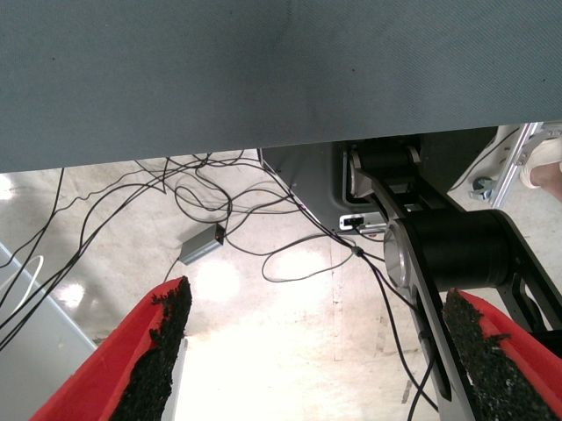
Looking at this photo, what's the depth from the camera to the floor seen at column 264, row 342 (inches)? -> Around 80.1 in.
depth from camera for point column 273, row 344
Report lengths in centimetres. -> Approximately 205.5 cm.
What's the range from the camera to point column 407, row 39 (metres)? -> Depth: 0.178 m.
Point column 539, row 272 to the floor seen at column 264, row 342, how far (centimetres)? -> Close to 180.5 cm.
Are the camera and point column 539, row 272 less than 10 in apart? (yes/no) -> no
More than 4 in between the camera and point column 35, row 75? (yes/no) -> yes
